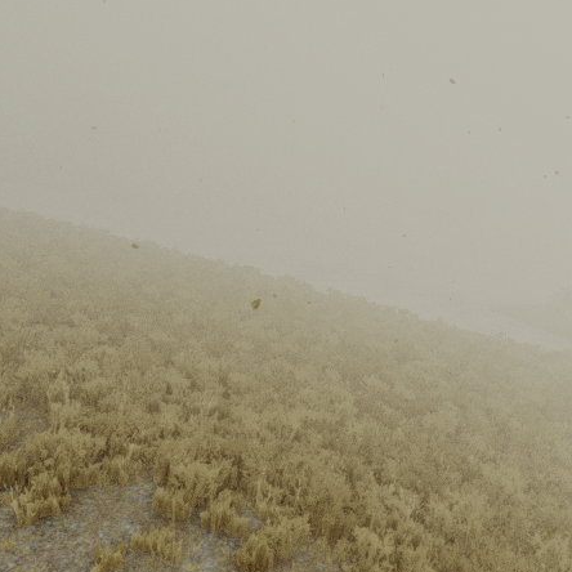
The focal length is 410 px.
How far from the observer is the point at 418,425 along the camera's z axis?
24.8 ft

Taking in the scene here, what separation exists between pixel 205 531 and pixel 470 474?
475cm

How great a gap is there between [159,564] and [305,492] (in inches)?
80.4

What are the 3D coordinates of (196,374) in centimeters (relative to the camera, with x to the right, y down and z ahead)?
(-177, 180, 815)

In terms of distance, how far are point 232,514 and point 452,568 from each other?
99.1 inches

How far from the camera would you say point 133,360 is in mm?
8317

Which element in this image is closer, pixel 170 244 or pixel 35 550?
pixel 35 550

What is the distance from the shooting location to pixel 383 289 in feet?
97.3

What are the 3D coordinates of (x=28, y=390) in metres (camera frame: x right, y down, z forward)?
(-4.35, 1.83, 7.06)

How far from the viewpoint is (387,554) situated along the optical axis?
13.5 ft

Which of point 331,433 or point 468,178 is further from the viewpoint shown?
point 468,178

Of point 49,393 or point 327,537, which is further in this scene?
point 49,393

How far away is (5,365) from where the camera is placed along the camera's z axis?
7.27 meters

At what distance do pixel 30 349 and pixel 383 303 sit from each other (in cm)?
1935

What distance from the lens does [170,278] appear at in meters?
16.4

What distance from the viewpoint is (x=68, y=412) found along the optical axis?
6.11 meters

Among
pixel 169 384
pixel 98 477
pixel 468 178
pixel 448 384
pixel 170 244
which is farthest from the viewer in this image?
pixel 468 178

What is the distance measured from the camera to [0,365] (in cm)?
731

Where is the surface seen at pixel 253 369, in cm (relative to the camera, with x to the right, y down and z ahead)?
(-74, 194, 928)

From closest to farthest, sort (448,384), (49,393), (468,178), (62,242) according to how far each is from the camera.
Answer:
(49,393) → (448,384) → (62,242) → (468,178)

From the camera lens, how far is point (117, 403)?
6.69 m
